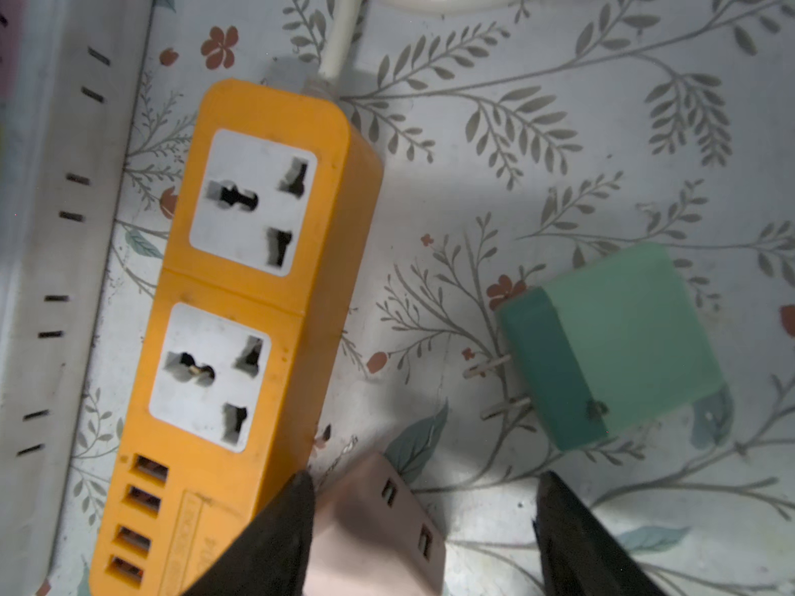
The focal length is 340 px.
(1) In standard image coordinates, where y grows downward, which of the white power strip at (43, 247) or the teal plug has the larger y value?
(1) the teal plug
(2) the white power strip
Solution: (1)
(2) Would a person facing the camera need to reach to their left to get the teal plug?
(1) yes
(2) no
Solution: (1)
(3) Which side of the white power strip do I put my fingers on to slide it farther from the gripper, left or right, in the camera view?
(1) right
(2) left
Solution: (1)
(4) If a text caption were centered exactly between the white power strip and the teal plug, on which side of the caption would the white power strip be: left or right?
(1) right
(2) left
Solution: (2)
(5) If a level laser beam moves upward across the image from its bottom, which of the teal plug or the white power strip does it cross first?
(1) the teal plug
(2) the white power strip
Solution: (1)
